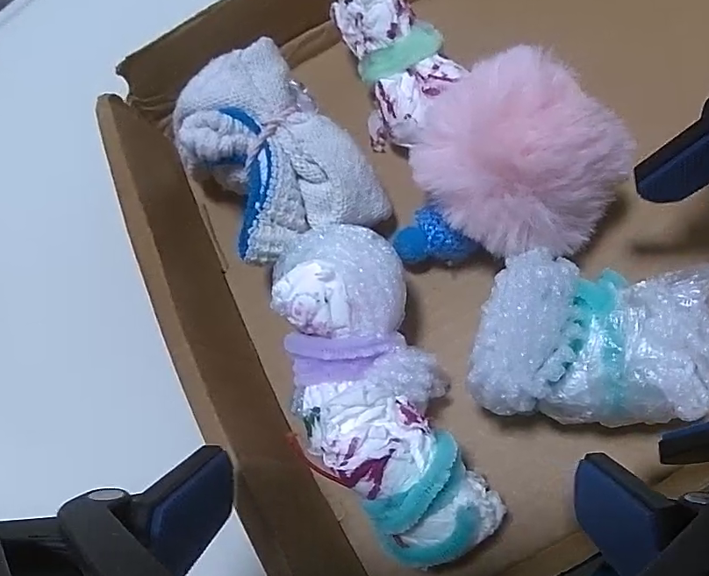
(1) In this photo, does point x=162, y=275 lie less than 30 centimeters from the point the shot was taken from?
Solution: yes
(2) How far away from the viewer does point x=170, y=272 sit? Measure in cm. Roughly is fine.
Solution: around 19 centimeters
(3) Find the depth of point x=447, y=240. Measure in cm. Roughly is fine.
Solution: around 20 centimeters
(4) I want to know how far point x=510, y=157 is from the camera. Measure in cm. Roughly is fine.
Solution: around 17 centimeters
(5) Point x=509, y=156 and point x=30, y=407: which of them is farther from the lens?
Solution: point x=30, y=407
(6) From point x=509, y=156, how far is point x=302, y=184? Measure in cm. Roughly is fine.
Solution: around 6 centimeters
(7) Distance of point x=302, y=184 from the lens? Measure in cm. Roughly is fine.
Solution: around 20 centimeters
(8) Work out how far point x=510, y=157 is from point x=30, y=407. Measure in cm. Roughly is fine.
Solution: around 21 centimeters
